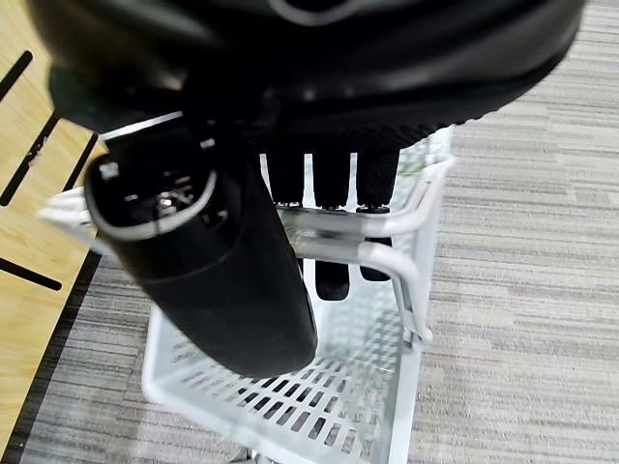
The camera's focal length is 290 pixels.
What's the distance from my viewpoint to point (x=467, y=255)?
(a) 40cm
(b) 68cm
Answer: b
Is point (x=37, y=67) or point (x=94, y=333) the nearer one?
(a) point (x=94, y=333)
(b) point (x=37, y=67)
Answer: b
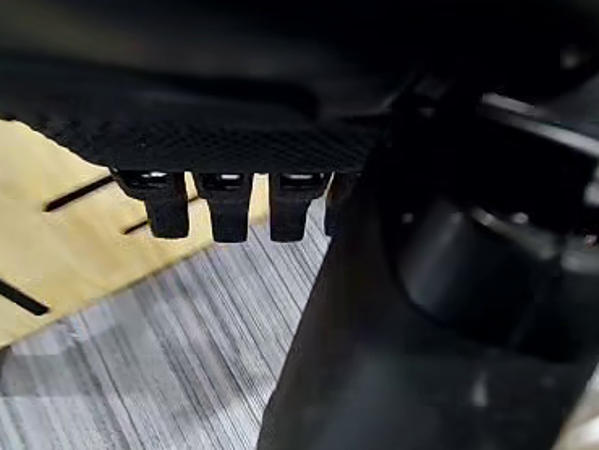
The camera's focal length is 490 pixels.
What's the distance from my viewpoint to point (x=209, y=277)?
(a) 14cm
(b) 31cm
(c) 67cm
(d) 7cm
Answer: c
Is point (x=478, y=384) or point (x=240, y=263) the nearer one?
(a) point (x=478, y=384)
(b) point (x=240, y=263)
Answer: a
